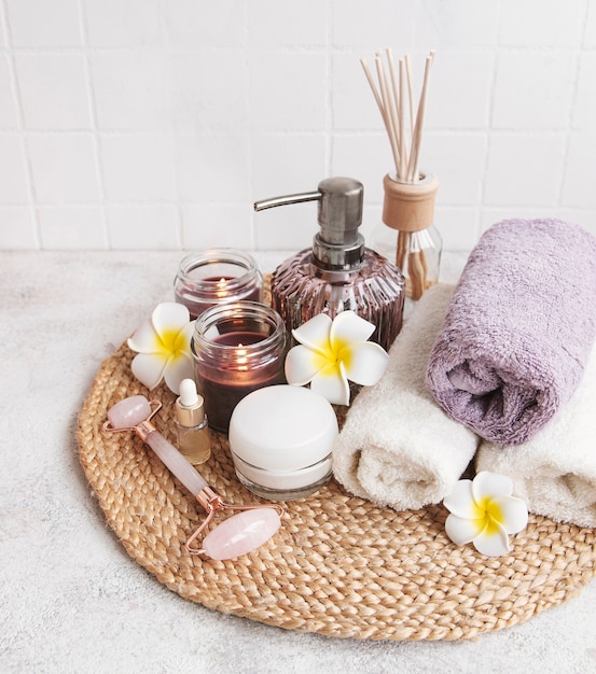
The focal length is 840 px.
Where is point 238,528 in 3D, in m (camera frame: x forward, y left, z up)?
(0.72, 0.05, -0.16)

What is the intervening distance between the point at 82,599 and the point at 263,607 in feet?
0.51

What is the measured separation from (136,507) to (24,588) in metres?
0.12

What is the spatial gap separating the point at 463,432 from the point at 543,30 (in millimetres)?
591

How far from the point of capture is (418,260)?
1057 millimetres

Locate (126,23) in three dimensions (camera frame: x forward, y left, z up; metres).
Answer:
(1.07, 0.22, 0.40)

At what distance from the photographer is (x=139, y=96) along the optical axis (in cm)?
112

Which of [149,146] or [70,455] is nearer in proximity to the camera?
[70,455]

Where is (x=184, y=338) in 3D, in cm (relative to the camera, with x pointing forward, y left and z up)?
(91, 12, 0)

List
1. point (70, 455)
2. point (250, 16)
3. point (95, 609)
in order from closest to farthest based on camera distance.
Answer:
1. point (95, 609)
2. point (70, 455)
3. point (250, 16)

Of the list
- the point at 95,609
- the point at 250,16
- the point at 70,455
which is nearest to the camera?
the point at 95,609

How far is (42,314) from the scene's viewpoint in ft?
3.60

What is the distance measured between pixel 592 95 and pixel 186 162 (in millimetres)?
551

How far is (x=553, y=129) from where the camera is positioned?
113cm

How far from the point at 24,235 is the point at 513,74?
0.73 meters

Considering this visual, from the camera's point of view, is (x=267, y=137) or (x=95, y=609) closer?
(x=95, y=609)

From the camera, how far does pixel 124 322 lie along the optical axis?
109 cm

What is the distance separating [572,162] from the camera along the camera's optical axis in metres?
1.15

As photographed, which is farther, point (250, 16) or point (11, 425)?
point (250, 16)

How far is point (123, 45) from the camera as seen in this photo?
109 centimetres

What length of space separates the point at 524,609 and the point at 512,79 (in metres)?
0.70

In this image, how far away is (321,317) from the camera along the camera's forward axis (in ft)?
2.75

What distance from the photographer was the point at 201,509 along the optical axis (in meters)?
0.78
